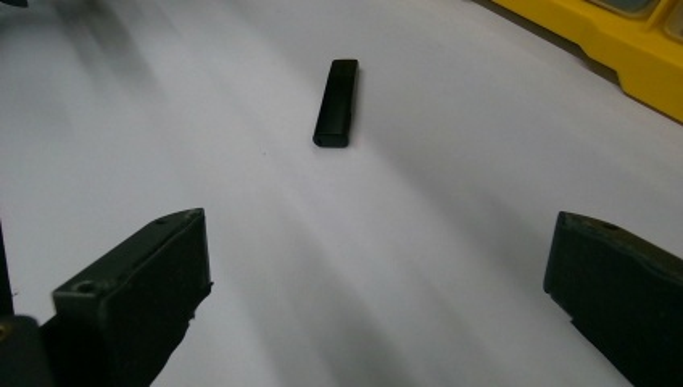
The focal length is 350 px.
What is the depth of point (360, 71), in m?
0.215
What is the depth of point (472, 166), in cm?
16.8
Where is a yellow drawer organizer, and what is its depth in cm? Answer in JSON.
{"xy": [627, 31], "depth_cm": 17.0}
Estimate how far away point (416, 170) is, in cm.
17.1
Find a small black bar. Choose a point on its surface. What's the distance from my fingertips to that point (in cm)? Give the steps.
Where the fingertips would meet: at (368, 213), depth ≈ 11.2 cm
Small black bar: at (331, 136), depth ≈ 17.9 cm
Ahead = object depth - fingertip depth = 17.9 - 11.2 = 6.7 cm
Right of the fingertips ≈ -1.4 cm
Down from the fingertips ≈ -3.6 cm
Total distance = √(ahead² + right² + down²) = √(6.7² + (-1.4)² + (-3.6)²) = 7.7 cm
